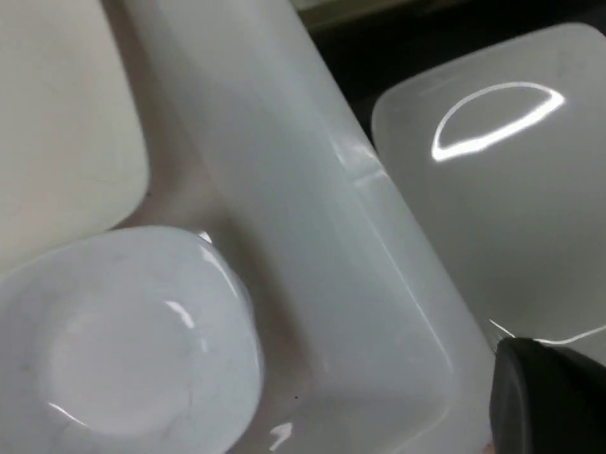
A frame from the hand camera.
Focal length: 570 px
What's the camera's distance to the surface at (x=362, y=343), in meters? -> Roughly 0.276 m.
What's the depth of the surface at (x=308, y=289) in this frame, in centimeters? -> Looks like 30.9 cm.
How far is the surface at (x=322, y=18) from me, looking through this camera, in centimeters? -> Its depth is about 32.4 cm.
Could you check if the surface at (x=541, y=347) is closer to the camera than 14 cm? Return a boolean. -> True
